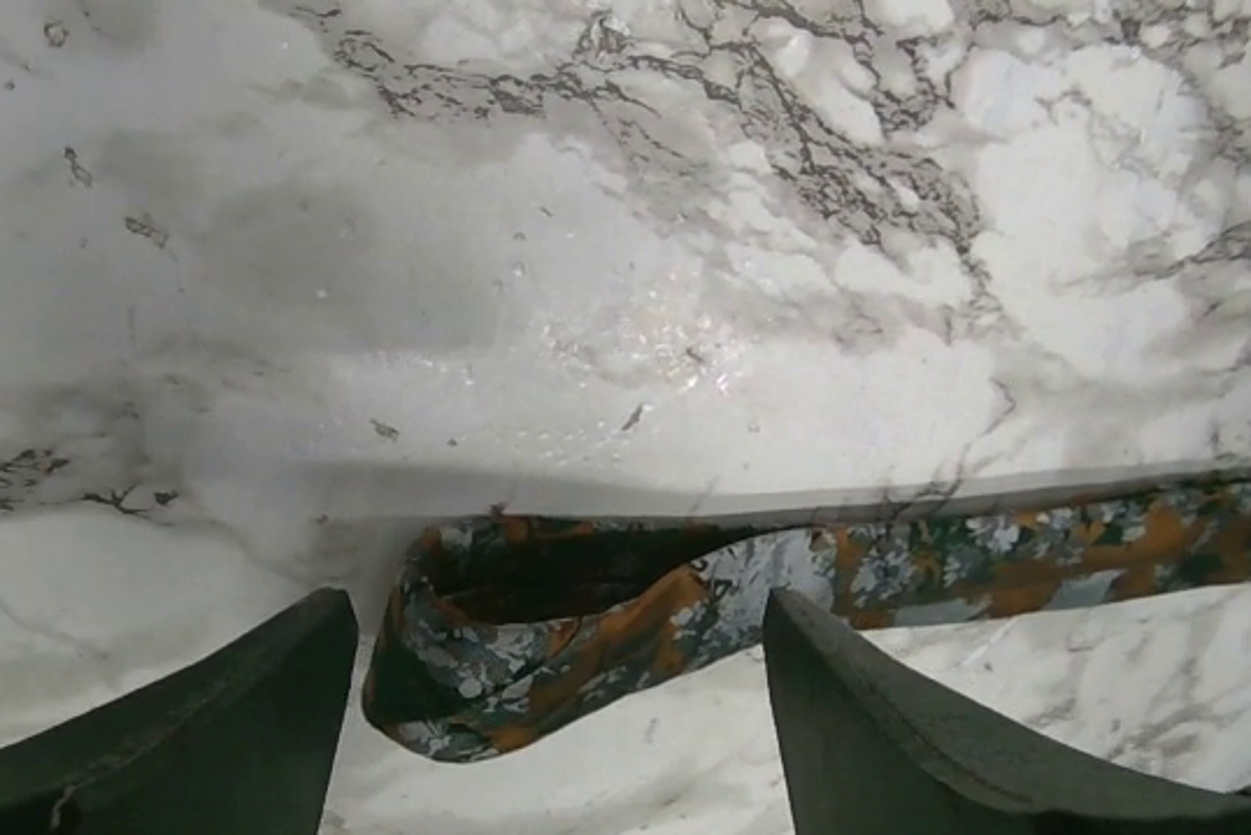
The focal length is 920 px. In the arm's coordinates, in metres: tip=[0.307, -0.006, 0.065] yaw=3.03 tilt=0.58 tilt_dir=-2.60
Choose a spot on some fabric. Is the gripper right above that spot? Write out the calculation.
Fabric: pixel (503, 682)
Going straight down, the gripper lands at: (453, 473)
Gap right in the image ≈ -0.006 m (measured parallel to the ground, though from here the point appears right of the landing spot)
Gap up in the image ≈ -0.024 m
Image right, in the arm's axes = (cos(yaw), sin(yaw)) = (cos(3.03), sin(3.03)) = (-0.994, 0.111)
Image up, in the arm's axes = (-sin(yaw), cos(yaw)) = (-0.111, -0.994)
Move = gap right × image right + gap up × image up = -0.006 × (-0.994, 0.111) + (-0.024) × (-0.111, -0.994) = (0.009, 0.023) m
Target = tip + move = (0.307, -0.006) + (0.009, 0.023) = (0.316, 0.017) m
Length of the move = √(0.009² + 0.023²) = 0.025 m
Lined up (within 0.02 m)? 0.025 ≥ 0.02, so no
